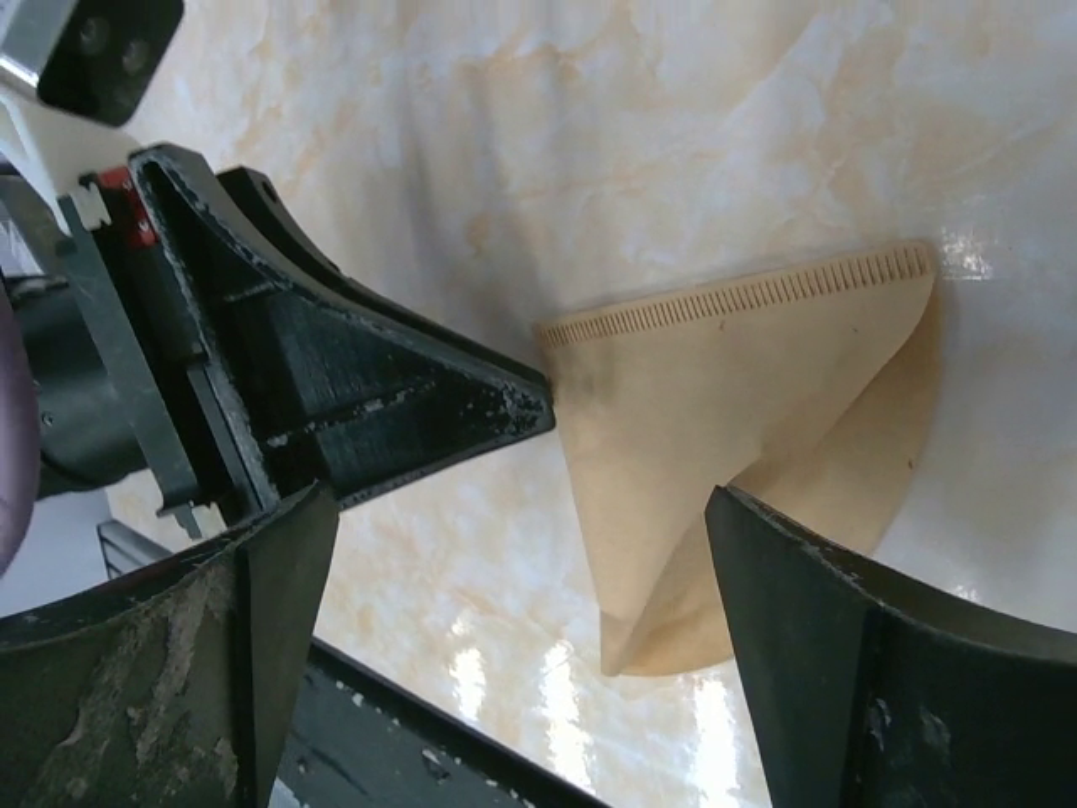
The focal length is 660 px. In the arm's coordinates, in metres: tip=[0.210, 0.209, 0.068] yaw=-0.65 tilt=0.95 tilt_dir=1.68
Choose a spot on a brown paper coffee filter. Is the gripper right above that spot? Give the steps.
Brown paper coffee filter: pixel (786, 382)
Spot straight below the gripper: (660, 447)
Offset right in the image ≈ 0.035 m
Offset up in the image ≈ 0.024 m
Image right, in the arm's axes = (cos(yaw), sin(yaw)) = (cos(-0.65), sin(-0.65)) = (0.796, -0.605)
Image up, in the arm's axes = (-sin(yaw), cos(yaw)) = (0.605, 0.796)
Move = offset right × image right + offset up × image up = 0.035 × (0.796, -0.605) + 0.024 × (0.605, 0.796) = (0.042, -0.002) m
Goal = tip + move = (0.210, 0.209) + (0.042, -0.002) = (0.252, 0.207) m
Length of the move = √(0.042² + (-0.002)²) = 0.042 m
Lined up (within 0.02 m)? 0.042 ≥ 0.02, so no
